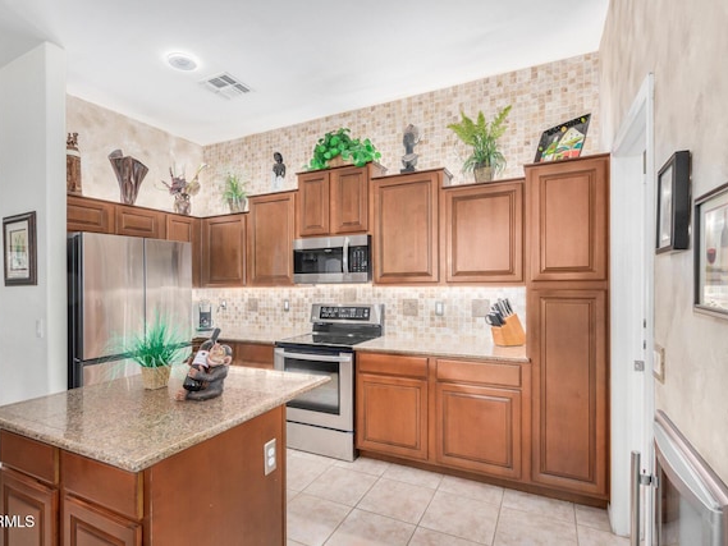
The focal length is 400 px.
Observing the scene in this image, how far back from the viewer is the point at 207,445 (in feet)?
4.62

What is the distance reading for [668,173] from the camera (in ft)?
4.09

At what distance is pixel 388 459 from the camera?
3101mm

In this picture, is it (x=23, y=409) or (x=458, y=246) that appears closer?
(x=23, y=409)

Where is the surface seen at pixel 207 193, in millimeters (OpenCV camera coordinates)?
(-1879, -955, 4785)

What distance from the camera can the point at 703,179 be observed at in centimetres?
105

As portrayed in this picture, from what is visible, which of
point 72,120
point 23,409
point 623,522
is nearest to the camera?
point 23,409

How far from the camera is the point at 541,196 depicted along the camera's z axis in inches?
102

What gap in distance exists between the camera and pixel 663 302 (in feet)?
4.58

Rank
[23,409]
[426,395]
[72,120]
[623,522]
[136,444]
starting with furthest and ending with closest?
1. [72,120]
2. [426,395]
3. [623,522]
4. [23,409]
5. [136,444]

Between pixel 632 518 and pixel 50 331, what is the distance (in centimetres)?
334

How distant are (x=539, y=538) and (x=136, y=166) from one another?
421cm

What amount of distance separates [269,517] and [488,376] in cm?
162

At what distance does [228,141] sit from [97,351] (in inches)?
110

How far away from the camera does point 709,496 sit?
885 mm

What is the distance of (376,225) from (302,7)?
1.59m

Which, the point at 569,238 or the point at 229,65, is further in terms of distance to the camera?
the point at 229,65

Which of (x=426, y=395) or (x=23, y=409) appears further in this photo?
(x=426, y=395)

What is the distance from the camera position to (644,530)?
1.74m

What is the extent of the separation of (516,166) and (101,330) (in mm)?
3375

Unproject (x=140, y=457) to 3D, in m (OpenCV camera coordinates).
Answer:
(-0.63, 0.51, 1.11)

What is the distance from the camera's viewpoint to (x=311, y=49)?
2871mm

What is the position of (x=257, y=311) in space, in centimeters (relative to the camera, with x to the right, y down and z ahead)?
(-115, 41, 432)
